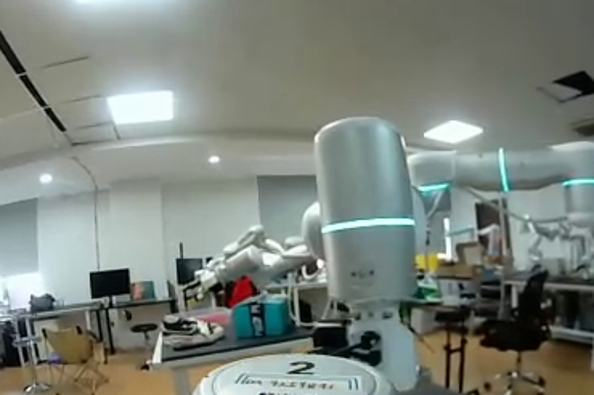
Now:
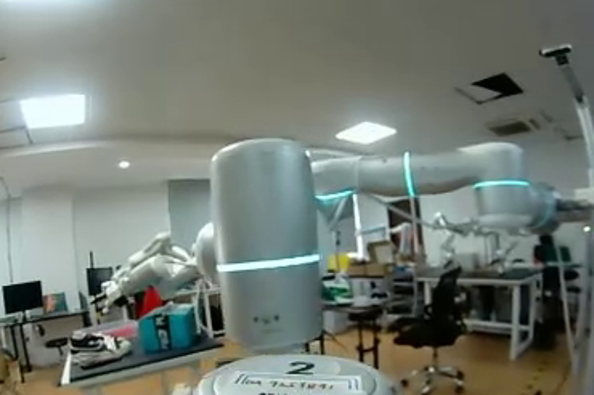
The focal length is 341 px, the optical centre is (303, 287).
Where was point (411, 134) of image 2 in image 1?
[498, 133]
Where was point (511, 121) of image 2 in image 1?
[593, 120]
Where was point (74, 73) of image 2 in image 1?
[159, 72]
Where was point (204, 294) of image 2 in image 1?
[294, 288]
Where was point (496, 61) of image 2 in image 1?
[576, 60]
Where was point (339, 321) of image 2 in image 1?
[427, 322]
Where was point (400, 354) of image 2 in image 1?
[485, 356]
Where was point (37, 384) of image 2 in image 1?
[120, 366]
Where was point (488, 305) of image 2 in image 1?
[572, 313]
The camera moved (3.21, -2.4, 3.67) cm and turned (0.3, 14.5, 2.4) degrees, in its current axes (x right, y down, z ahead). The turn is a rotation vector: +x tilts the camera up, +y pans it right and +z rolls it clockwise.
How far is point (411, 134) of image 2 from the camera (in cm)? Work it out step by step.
Same point in image 1: (498, 133)
Lens distortion: too large to triangulate
Depth ≈ 400.4 cm
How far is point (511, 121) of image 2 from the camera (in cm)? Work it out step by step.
Same point in image 1: (593, 120)
Lens distortion: too large to triangulate
Depth ≈ 329.8 cm
